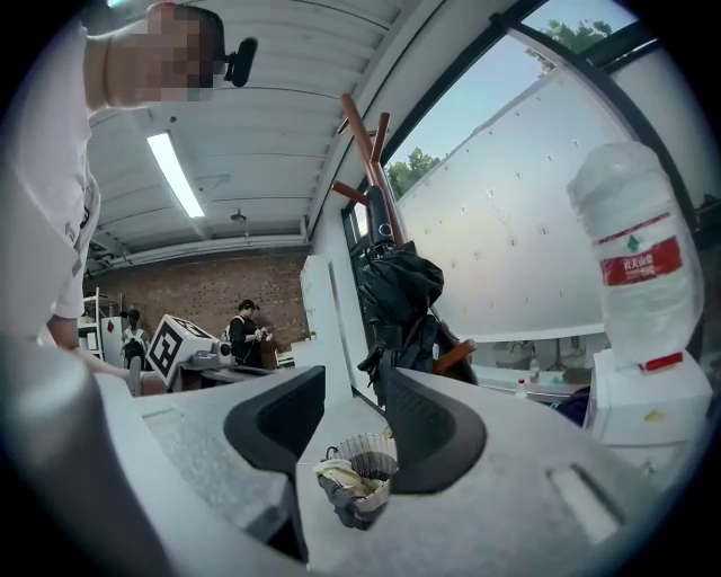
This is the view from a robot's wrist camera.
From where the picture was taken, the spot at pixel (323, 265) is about two hundred thirteen centimetres away.
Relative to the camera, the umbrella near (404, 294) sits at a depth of nineteen centimetres.
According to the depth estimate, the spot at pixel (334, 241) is two hundred twenty-five centimetres from the camera.
